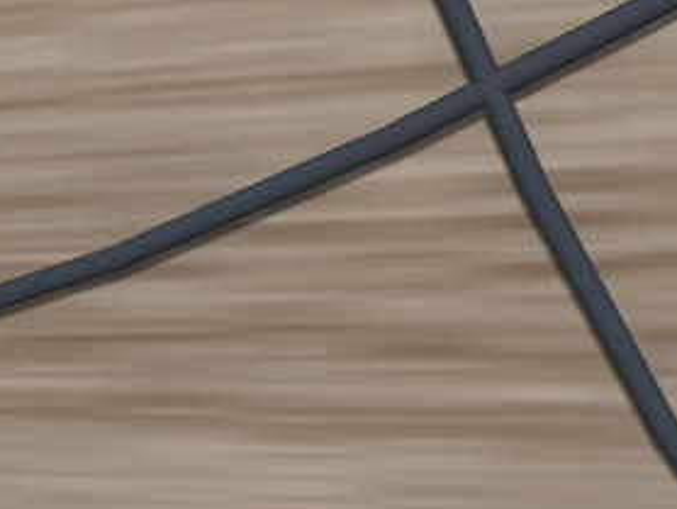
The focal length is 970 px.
The depth of the point at (x=410, y=356) is 13.0 cm.
The Euclidean distance from the point at (x=322, y=498) to the point at (x=149, y=432) measures 2.7 cm.
The estimated depth of the point at (x=264, y=79) from the camera is 12.9 cm.
